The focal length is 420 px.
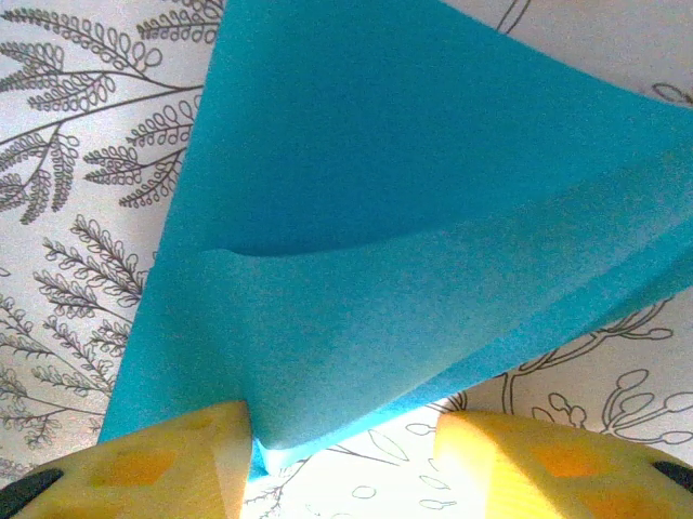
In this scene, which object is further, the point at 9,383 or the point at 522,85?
the point at 9,383

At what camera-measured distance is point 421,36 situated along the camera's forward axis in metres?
0.06

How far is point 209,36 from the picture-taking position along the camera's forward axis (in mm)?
66

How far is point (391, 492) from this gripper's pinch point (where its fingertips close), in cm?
2.2

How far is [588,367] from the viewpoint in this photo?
76 mm

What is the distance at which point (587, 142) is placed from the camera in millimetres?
62

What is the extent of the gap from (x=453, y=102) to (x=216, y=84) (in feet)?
0.12

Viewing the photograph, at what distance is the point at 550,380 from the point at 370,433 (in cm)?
3.9

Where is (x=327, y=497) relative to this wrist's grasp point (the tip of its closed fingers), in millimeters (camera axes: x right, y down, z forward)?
(-7, 24, 11)

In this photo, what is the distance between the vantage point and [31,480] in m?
0.06

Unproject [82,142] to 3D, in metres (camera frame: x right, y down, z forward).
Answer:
(-0.050, -0.022, 0.078)

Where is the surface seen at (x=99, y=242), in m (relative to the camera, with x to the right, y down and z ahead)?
(-0.052, -0.003, 0.086)

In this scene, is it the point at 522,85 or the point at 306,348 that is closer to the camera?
the point at 522,85

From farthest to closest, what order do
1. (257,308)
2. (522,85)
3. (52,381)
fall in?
(52,381), (257,308), (522,85)

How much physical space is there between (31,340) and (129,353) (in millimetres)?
30

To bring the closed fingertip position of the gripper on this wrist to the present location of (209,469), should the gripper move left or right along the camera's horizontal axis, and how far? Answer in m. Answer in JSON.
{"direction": "left", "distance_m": 0.024}

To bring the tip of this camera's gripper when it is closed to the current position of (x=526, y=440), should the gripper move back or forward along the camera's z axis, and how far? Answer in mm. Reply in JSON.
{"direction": "back", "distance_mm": 23}

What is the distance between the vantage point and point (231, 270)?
0.08m

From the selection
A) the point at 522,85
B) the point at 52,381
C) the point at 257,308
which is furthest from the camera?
the point at 52,381

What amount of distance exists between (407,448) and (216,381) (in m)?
0.04

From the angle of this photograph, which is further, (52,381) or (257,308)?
(52,381)

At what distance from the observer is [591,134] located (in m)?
0.06

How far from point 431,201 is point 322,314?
29 millimetres

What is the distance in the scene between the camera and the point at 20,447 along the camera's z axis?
0.398 ft

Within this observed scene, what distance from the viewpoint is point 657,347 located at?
0.237 ft

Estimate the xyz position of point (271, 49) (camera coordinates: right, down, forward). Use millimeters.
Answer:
(-12, -33, 65)
